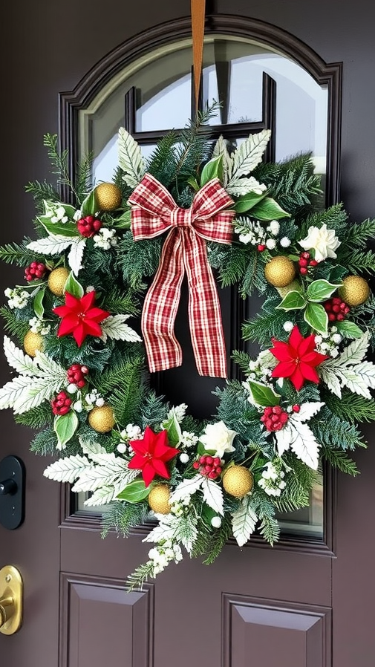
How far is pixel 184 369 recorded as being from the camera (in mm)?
1083

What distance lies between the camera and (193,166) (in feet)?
3.17

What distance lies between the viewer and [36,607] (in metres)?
1.17

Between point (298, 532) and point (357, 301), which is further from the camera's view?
point (298, 532)

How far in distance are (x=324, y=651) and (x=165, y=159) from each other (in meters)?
0.86

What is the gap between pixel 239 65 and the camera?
41.5 inches

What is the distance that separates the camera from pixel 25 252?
1.01m

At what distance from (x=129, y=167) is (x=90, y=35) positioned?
339 mm

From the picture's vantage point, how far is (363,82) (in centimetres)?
98

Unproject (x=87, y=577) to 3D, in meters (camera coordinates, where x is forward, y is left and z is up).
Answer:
(1.13, 0.19, -0.46)

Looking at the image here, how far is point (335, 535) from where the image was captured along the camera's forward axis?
1.01m

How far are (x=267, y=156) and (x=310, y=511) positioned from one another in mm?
619

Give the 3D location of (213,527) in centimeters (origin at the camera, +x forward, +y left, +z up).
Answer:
(93, -4, -30)

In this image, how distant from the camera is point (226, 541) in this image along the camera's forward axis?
41.5 inches

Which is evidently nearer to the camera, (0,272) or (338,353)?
(338,353)

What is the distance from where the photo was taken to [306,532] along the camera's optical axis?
104cm

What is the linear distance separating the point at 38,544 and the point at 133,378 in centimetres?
44

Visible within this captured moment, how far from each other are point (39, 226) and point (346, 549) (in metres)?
0.75

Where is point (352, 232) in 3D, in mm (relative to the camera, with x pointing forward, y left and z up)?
(923, -254, 156)

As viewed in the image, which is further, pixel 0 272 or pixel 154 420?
pixel 0 272

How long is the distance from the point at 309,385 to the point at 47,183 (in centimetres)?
62
